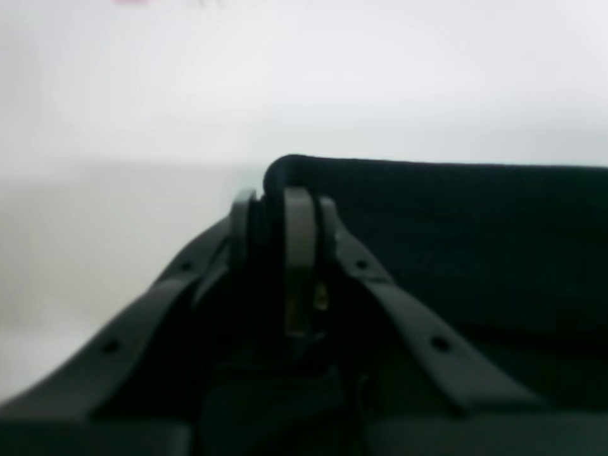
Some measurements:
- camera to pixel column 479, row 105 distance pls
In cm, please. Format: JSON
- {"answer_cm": 18.9}
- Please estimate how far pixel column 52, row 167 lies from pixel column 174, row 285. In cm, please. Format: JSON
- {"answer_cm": 18.4}
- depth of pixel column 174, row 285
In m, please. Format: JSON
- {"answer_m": 0.077}
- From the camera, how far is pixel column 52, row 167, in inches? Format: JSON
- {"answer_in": 7.9}
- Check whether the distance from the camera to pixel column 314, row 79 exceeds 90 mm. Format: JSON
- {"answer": true}
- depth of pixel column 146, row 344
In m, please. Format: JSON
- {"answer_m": 0.060}
